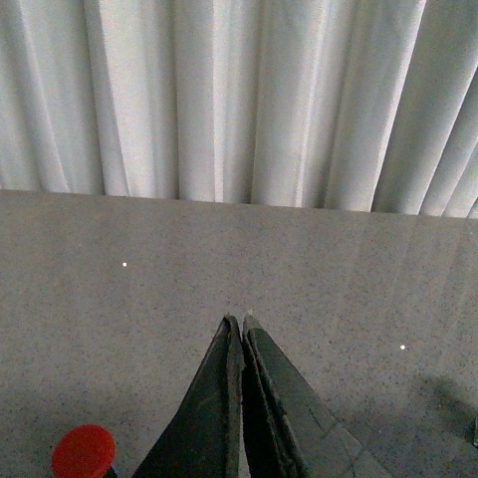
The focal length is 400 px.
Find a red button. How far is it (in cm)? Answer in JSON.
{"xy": [83, 451], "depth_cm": 22.8}
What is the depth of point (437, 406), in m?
0.356
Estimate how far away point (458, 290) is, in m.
0.506
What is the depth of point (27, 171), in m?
0.711
